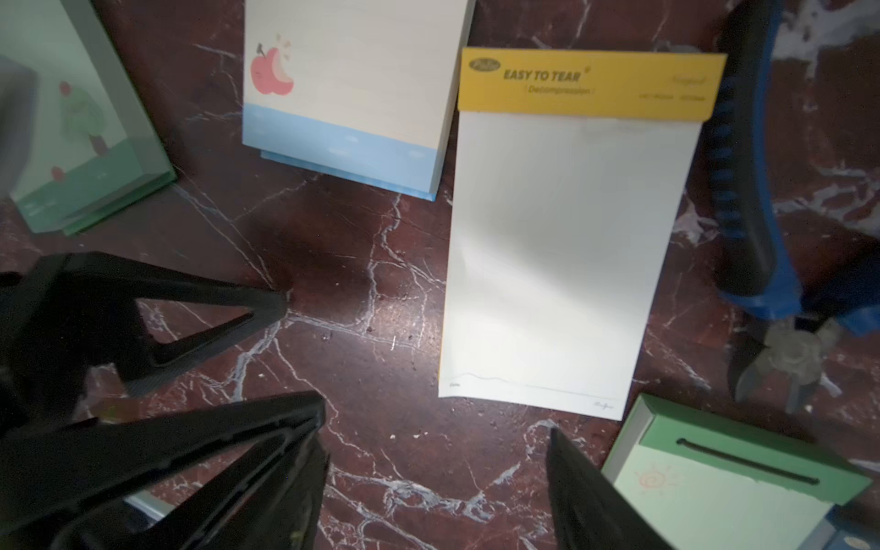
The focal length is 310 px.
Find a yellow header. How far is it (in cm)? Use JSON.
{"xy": [621, 85], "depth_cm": 12.0}
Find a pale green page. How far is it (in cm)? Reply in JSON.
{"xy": [707, 508], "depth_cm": 16.3}
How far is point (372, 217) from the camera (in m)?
0.161
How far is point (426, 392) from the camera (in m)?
0.189
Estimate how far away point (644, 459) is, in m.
0.161
